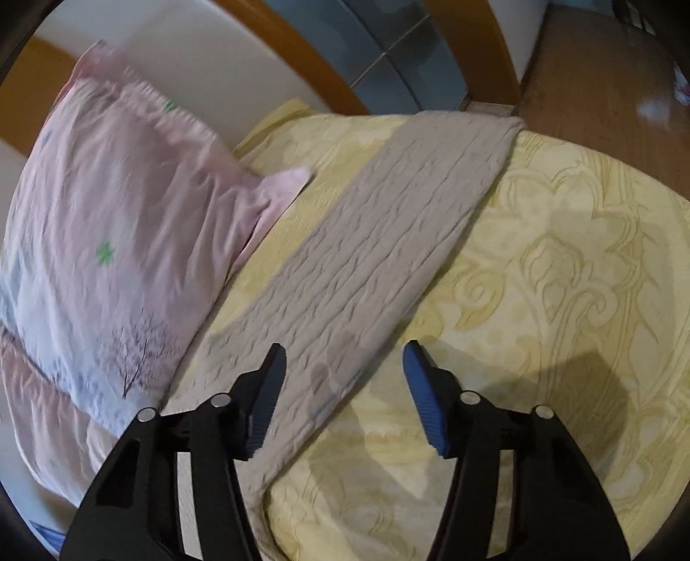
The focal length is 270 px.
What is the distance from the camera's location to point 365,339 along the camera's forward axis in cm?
14.1

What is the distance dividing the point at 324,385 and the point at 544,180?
172 millimetres

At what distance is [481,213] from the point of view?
5.06 inches

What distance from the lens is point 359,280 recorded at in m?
0.16

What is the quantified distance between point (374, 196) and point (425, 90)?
1145 millimetres

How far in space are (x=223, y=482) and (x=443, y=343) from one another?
0.346ft

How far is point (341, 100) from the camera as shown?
42.7 cm

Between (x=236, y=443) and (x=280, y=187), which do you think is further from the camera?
(x=280, y=187)

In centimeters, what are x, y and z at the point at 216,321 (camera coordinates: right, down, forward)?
(-12.9, 4.1, 24.3)

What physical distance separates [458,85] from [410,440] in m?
1.54

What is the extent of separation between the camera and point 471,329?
0.11m

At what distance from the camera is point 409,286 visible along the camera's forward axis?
0.450 ft

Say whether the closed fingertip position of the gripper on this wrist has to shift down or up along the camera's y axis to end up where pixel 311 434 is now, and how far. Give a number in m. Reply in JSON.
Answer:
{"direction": "down", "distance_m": 0.052}

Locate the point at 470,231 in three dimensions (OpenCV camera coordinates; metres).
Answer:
(0.067, -0.026, 0.129)

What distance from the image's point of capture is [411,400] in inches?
4.50

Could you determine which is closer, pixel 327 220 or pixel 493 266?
pixel 493 266

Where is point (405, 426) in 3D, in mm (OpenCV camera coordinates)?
(29, 69, 110)

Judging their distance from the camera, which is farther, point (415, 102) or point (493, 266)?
point (415, 102)

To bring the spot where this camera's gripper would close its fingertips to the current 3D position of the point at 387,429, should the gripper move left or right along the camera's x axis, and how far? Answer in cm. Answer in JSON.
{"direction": "right", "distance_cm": 2.0}

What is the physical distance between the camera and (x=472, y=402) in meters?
0.07

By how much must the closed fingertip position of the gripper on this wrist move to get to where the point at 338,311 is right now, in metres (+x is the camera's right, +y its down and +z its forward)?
(-0.005, -0.018, 0.031)

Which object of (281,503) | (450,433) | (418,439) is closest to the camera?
(450,433)

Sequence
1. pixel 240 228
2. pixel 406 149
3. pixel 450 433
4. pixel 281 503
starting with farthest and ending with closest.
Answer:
pixel 240 228 > pixel 406 149 > pixel 281 503 > pixel 450 433

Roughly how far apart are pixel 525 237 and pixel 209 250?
0.25 m

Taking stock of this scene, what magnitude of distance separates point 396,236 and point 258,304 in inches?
4.88

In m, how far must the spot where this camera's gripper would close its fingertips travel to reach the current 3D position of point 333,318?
0.04

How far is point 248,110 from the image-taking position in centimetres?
34.5
